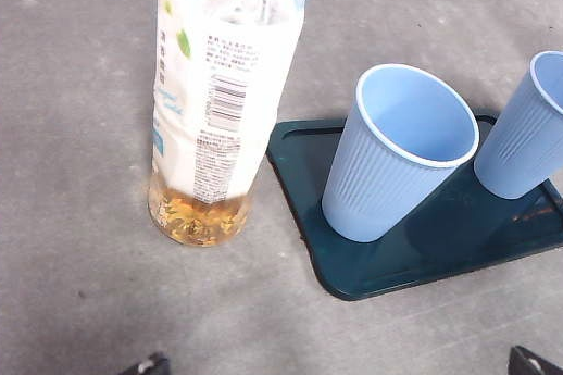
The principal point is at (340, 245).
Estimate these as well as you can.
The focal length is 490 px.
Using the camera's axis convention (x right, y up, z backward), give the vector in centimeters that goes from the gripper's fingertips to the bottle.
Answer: [-4.7, 11.4, -7.7]
